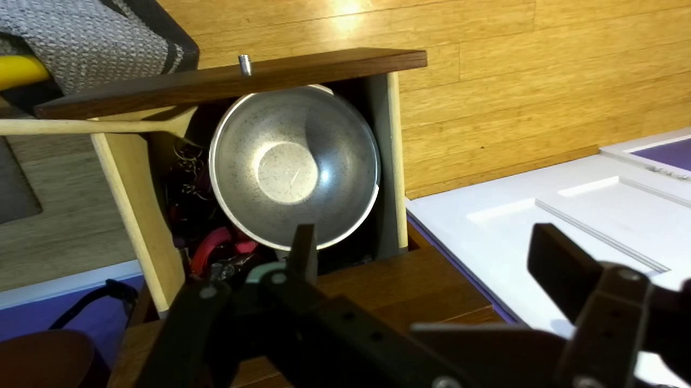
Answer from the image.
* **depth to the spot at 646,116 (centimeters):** 176.9
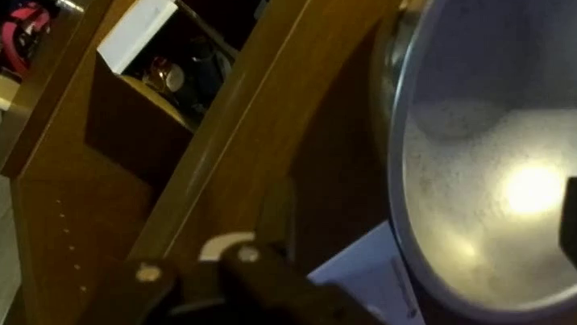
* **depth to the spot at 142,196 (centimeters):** 65.3
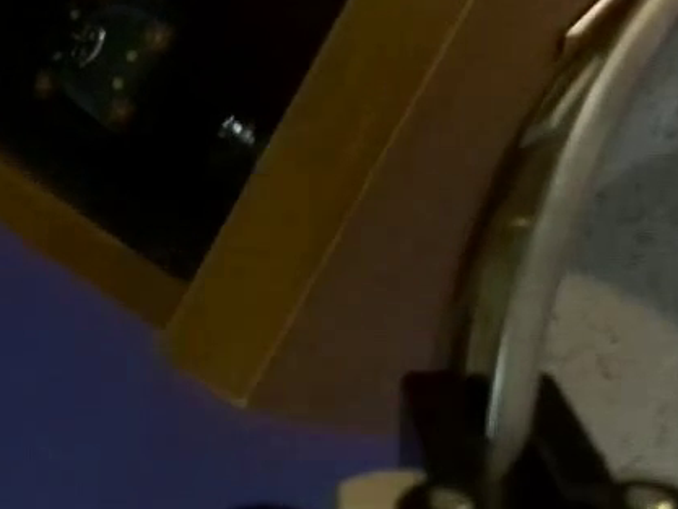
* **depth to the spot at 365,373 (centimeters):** 33.7
